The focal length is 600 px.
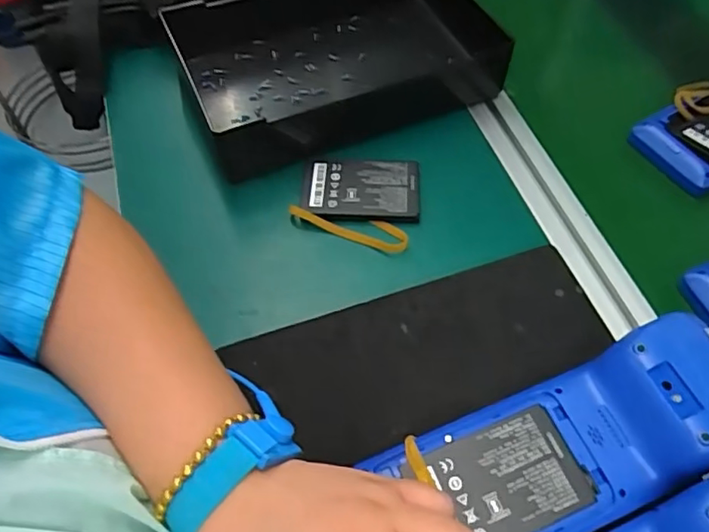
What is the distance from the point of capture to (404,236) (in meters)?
0.436

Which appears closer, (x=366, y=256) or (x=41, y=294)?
(x=41, y=294)

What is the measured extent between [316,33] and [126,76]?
0.573 feet

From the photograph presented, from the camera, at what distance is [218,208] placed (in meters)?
0.463

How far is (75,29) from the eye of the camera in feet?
1.691

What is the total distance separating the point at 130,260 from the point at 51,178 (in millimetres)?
60

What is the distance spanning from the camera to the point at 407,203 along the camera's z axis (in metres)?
0.451

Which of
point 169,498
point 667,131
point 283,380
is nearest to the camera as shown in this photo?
point 169,498

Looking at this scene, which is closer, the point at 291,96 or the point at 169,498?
the point at 169,498

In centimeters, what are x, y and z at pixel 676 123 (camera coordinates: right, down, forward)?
(27.6, -12.2, 49.7)

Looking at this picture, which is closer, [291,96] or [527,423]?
[527,423]

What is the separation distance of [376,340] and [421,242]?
0.298ft

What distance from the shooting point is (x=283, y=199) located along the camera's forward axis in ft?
1.500

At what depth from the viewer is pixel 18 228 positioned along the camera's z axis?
12.08 inches

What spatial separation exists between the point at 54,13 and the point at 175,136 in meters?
0.158

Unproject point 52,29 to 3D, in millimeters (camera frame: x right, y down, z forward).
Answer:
(-256, -202, 519)

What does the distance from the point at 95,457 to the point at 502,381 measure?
23.0 centimetres

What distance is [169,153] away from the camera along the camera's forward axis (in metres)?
0.495

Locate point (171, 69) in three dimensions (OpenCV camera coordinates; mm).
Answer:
(-164, -177, 545)

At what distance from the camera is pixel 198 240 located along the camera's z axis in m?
0.444

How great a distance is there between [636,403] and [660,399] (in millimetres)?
14

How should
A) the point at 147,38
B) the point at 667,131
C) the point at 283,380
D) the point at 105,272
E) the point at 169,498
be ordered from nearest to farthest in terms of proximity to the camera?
the point at 169,498, the point at 105,272, the point at 283,380, the point at 667,131, the point at 147,38

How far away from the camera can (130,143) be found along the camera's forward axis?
20.15 inches
